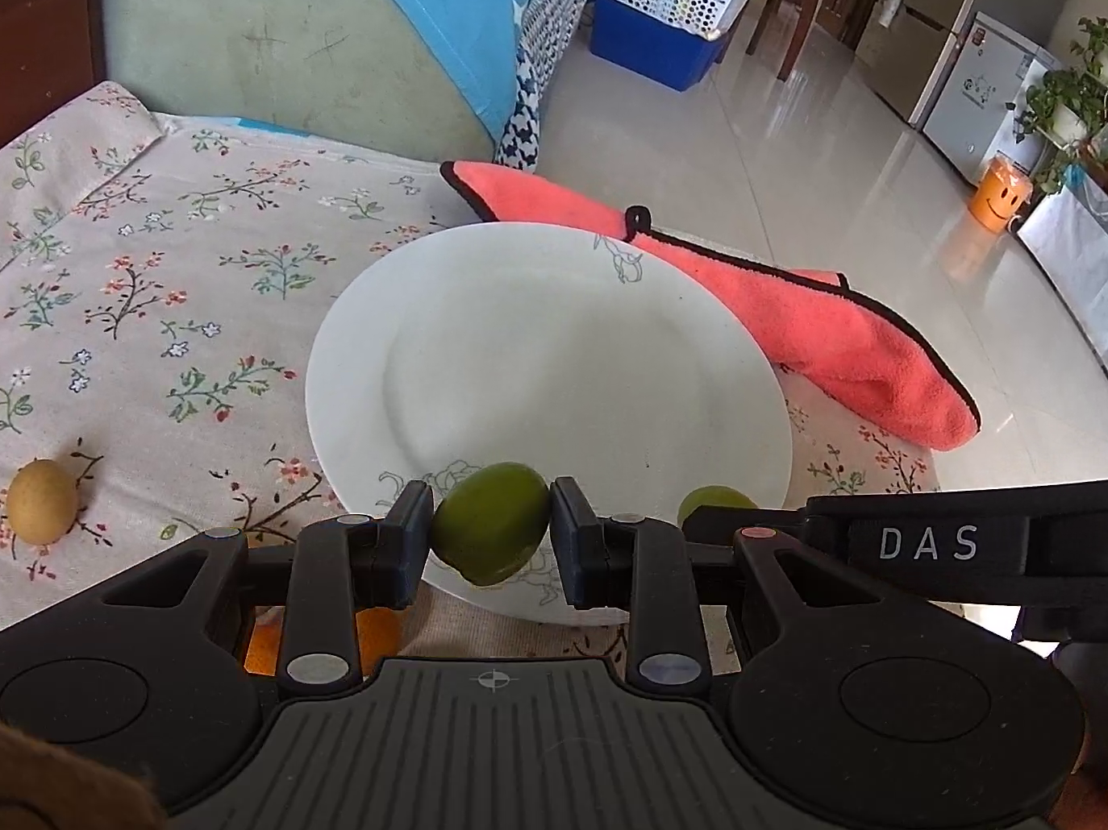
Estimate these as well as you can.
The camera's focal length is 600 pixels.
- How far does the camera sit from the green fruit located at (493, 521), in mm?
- 135 mm.
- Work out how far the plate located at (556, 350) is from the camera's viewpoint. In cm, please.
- 26.9 cm.
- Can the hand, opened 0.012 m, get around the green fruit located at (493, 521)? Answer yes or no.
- No.
